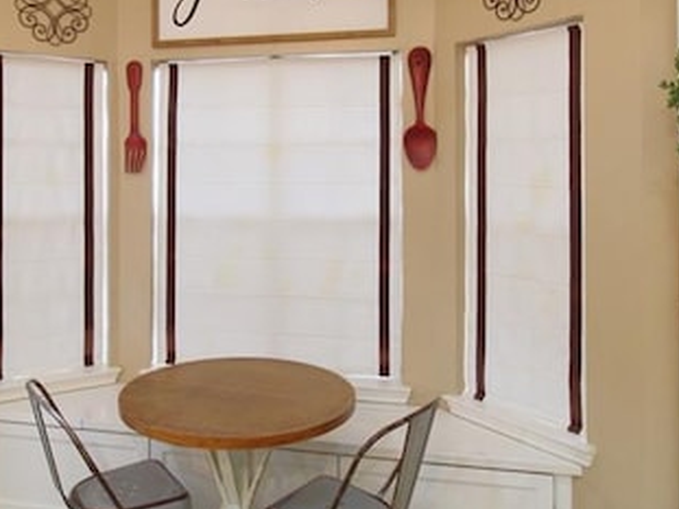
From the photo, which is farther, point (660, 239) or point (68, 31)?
point (68, 31)

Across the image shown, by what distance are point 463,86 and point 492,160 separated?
341 millimetres

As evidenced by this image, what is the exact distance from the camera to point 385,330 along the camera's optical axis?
2921 millimetres

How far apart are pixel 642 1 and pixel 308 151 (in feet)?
4.59

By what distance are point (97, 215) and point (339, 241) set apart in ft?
3.82

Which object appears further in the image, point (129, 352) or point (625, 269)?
point (129, 352)

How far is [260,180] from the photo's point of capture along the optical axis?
2917 mm

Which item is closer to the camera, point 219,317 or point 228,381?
point 228,381

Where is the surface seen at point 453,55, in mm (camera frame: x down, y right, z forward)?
(-849, 468, 2687)

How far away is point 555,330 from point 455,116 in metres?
0.94

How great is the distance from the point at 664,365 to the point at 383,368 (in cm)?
110

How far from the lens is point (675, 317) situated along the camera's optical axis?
2.25 metres

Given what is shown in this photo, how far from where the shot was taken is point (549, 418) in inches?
103

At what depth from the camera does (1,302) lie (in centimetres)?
273

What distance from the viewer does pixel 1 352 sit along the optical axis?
2.75 metres

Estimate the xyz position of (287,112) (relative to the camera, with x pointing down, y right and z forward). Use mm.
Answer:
(-663, -252, 2871)

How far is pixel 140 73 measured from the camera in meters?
2.84

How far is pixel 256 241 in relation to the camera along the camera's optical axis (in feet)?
9.68

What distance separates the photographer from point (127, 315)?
2995 millimetres

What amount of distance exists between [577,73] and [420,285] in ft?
3.48

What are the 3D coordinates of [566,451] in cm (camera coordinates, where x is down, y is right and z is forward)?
(68, 78, 248)
